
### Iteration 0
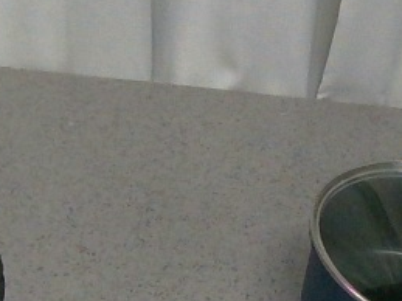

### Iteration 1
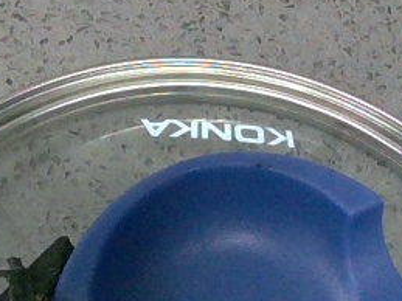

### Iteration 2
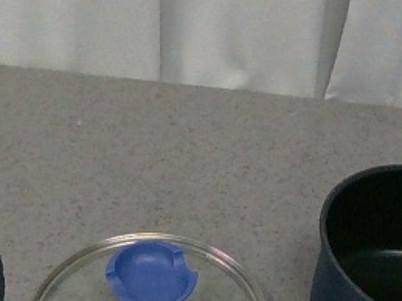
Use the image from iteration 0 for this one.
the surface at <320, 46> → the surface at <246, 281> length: 32.6cm.
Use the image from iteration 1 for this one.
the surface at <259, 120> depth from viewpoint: 16.5cm.
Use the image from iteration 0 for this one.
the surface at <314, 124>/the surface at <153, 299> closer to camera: The surface at <153, 299>.
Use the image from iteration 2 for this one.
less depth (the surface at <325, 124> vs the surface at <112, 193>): The surface at <112, 193>.
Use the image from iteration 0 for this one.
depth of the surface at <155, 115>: 67.7cm.
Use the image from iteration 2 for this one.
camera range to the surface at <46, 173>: 58.1cm.
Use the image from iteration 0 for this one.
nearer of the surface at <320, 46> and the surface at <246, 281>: The surface at <246, 281>.
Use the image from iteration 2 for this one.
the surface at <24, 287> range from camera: 46.0cm.
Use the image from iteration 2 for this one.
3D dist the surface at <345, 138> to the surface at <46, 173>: 31.2cm.
